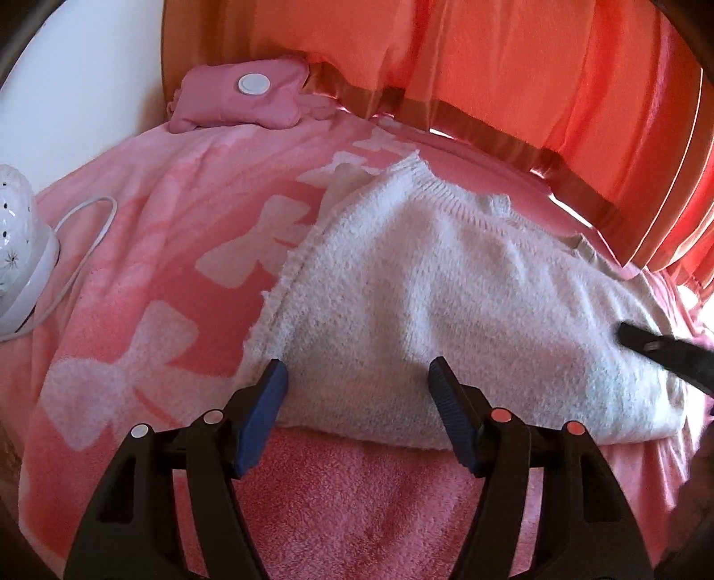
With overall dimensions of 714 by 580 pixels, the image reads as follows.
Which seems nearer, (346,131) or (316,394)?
(316,394)

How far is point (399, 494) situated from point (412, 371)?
6.0cm

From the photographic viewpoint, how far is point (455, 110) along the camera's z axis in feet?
1.321

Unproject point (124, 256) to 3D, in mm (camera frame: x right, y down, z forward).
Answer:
(-173, -28, 149)

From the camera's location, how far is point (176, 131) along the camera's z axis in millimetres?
323

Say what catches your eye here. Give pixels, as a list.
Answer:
- orange curtain (491, 58)

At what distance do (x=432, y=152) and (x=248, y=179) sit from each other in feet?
1.011

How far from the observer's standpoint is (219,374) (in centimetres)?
12.7

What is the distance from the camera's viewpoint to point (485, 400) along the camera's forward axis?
8.0 centimetres

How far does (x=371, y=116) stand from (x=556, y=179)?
397 mm

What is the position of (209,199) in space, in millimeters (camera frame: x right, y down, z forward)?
(-135, -88, 218)

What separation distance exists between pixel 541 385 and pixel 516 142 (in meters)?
0.496

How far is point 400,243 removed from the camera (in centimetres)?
15.9

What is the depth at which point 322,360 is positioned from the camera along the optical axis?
0.391 ft

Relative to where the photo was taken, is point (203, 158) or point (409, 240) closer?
point (409, 240)

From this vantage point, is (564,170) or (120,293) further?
(564,170)

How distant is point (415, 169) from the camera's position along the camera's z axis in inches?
8.67

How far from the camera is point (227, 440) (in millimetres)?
65
